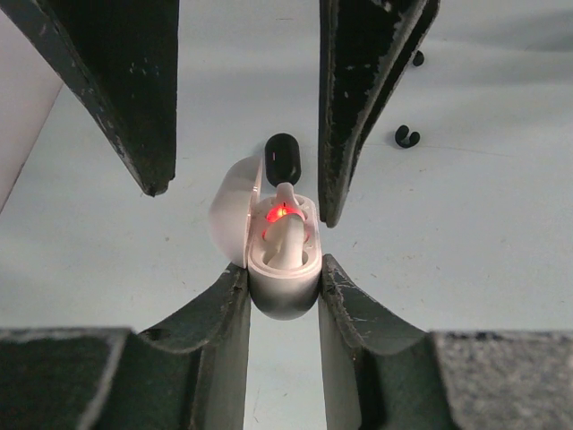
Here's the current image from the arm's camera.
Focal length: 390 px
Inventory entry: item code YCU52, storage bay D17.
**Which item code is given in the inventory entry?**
YCU52

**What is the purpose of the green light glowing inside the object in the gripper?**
The light glowing inside the object is red, not green, and its purpose is not evident.

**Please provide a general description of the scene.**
A small, open white case with a red glow inside is held between two grey gripper fingers above a pale surface. Two dark, tapered pieces extend down from the top of the view, and a few small black objects lie on the surface beyond.

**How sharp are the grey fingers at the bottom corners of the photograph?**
Somewhat blurred

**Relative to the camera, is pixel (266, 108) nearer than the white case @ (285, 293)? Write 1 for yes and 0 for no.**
0

